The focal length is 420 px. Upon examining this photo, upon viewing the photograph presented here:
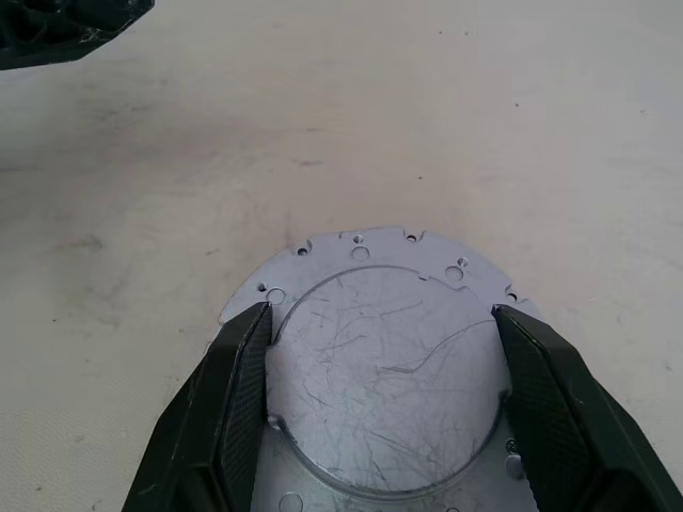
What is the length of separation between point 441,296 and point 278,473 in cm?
5.6

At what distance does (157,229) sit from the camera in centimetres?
15.6

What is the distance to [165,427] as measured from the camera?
0.220ft

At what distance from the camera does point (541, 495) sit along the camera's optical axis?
0.076m

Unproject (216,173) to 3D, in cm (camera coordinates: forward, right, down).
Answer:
(17.3, -4.9, -3.4)

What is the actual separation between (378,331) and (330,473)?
33mm

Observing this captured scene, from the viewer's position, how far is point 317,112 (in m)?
0.192

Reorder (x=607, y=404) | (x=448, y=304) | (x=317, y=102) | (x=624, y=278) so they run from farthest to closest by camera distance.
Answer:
1. (x=317, y=102)
2. (x=624, y=278)
3. (x=448, y=304)
4. (x=607, y=404)

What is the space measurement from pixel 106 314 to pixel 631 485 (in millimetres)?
140

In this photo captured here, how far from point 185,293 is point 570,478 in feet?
0.386

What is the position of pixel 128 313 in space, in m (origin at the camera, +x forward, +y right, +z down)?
(0.136, -0.067, 0.019)

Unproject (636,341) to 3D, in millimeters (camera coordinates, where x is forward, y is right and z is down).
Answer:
(127, 92, 27)

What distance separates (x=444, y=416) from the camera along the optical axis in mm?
90

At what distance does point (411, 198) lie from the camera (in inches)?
6.55

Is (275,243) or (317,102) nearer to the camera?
(275,243)

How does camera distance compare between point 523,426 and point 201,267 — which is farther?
point 201,267

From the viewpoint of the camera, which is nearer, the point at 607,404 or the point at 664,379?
the point at 607,404

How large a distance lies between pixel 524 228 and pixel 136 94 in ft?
0.605

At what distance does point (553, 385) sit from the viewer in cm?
7.4

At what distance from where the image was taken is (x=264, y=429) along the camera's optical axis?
0.299 feet

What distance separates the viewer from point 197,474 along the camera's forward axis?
6.1 centimetres

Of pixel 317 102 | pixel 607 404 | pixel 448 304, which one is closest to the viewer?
pixel 607 404

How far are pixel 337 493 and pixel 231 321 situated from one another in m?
0.042
